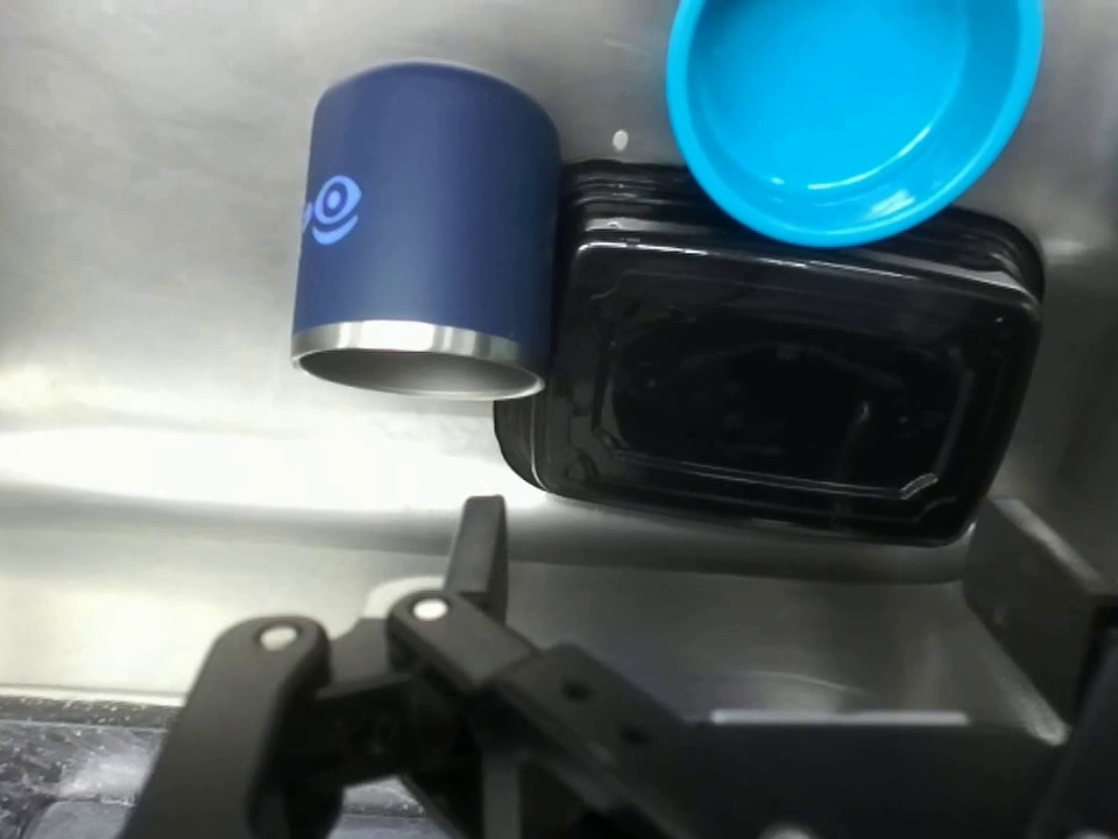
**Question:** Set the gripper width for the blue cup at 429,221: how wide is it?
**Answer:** 8.2 centimetres

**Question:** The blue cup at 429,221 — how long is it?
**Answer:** 12.1 centimetres

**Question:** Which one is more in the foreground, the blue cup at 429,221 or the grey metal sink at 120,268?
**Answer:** the blue cup

